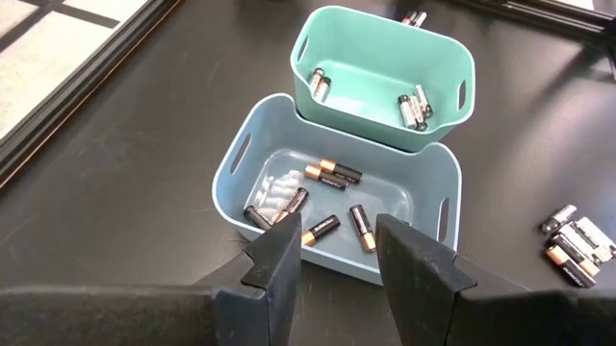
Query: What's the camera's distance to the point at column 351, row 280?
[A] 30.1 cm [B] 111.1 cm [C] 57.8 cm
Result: A
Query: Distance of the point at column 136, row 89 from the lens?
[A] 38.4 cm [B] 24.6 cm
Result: A
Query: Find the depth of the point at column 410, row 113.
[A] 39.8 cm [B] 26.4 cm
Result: A
